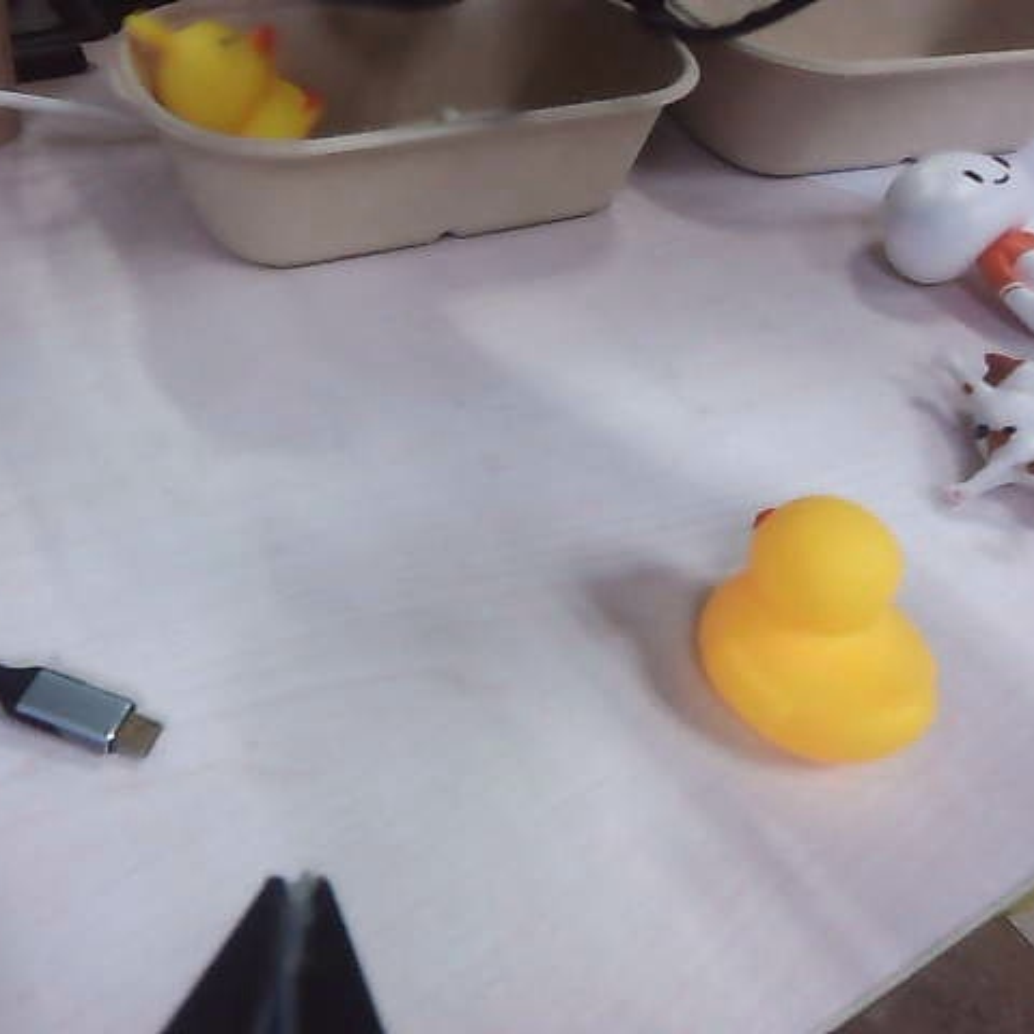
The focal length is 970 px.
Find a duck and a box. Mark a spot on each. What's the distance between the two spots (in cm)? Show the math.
Duck: at (225, 76), depth: about 30.9 cm
Box: at (401, 205), depth: about 30.5 cm
Gap across the image: about 7.0 cm
Depth gap = 30.9 - 30.5 = 0.4 cm
Total distance = sqrt(gap across the image^2 + depth gap^2) = sqrt(7.0^2 + 0.4^2) = 7.0 cm
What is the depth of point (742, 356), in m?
0.297
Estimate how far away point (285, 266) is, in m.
0.315
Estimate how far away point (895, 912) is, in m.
0.182
